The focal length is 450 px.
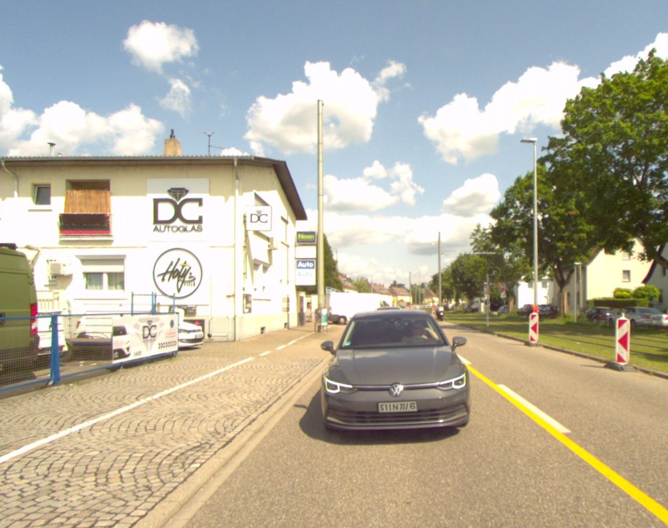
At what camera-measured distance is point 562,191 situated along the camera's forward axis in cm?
2421

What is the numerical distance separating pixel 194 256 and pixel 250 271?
2.25 meters

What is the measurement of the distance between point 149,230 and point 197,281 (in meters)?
2.82

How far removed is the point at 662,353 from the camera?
1344 cm

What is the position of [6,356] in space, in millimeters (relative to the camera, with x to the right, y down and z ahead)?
(-5760, 1705, 8657)

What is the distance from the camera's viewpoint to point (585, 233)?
3440 cm

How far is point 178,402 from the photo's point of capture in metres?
7.66

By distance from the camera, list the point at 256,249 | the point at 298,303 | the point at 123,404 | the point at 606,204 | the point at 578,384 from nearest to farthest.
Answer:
1. the point at 123,404
2. the point at 578,384
3. the point at 256,249
4. the point at 606,204
5. the point at 298,303

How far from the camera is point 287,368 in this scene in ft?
38.0

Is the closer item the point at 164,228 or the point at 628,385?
the point at 628,385

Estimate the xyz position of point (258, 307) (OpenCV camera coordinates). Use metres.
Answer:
(-3.23, 2.01, 20.41)

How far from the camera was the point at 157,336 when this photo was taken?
39.3 ft

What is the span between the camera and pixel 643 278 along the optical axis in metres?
55.1

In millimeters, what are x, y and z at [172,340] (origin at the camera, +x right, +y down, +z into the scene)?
(-4291, 2119, 12660)

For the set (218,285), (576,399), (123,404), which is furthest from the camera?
(218,285)

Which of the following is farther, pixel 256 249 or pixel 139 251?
pixel 256 249

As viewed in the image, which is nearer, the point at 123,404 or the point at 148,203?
the point at 123,404

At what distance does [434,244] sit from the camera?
171ft

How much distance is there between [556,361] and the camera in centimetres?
1178

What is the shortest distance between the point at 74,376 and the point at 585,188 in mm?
23961

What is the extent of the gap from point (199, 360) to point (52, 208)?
10797 millimetres

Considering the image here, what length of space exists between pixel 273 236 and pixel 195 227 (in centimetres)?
494

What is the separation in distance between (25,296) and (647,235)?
26562 mm
